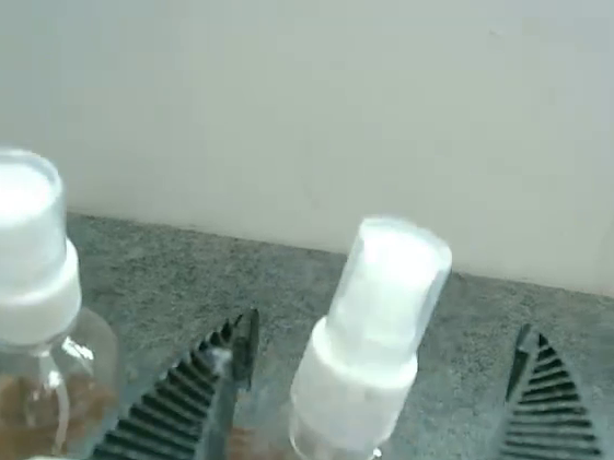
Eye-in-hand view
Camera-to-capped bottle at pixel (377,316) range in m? 0.088
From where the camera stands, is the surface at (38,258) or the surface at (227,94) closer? surface at (38,258)
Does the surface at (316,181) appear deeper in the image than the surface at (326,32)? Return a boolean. True
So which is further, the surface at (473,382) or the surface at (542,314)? surface at (542,314)
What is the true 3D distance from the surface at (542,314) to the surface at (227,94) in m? 0.237
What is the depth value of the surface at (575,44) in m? 0.258
